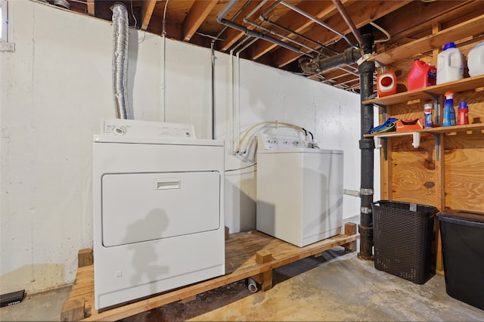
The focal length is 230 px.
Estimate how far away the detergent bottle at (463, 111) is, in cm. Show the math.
Edge pixels: (463, 101), (463, 125)
Physical size ~ 18.3 cm
Size in the image = 125 - 101 = 24 px
Depth = focal length * physical size / size in the image = 230 * 18.3 / 24 = 175.4 cm
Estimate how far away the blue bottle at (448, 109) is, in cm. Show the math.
Edge pixels: (449, 91), (449, 126)
Physical size ~ 27.6 cm
Size in the image = 126 - 91 = 35 px
Depth = focal length * physical size / size in the image = 230 * 27.6 / 35 = 181.4 cm
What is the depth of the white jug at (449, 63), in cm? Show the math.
Edge pixels: (449, 42), (449, 82)
Physical size ~ 31.0 cm
Size in the image = 82 - 42 = 40 px
Depth = focal length * physical size / size in the image = 230 * 31.0 / 40 = 178.2 cm
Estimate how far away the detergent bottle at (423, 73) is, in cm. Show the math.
Edge pixels: (418, 59), (418, 89)
Physical size ~ 25.5 cm
Size in the image = 89 - 59 = 30 px
Depth = focal length * physical size / size in the image = 230 * 25.5 / 30 = 195.5 cm
